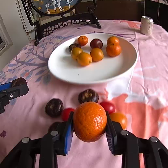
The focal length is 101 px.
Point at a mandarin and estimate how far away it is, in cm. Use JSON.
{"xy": [89, 121], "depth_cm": 8.8}
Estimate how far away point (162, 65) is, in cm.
23.8
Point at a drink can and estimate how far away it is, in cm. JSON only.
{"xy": [147, 25], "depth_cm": 34.2}
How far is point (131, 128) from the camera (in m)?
0.159
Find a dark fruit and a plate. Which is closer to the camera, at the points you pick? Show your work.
Dark fruit: pixel (88, 95), depth ≈ 19.5 cm
Plate: pixel (96, 73), depth ≈ 24.8 cm
Comparison: 19.5 < 24.8
Closer: dark fruit
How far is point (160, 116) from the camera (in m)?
0.155
